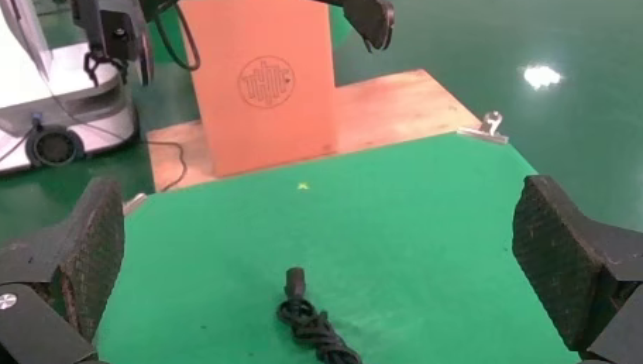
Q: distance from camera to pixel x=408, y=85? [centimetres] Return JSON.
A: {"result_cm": 203.9}
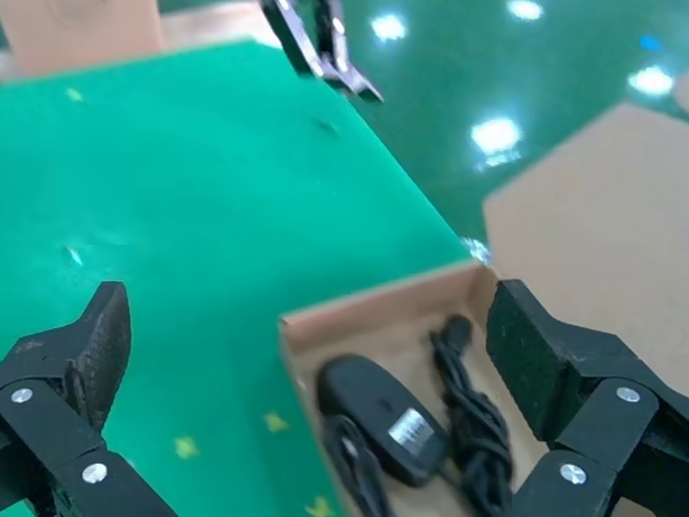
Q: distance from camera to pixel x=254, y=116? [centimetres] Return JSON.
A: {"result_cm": 65.1}
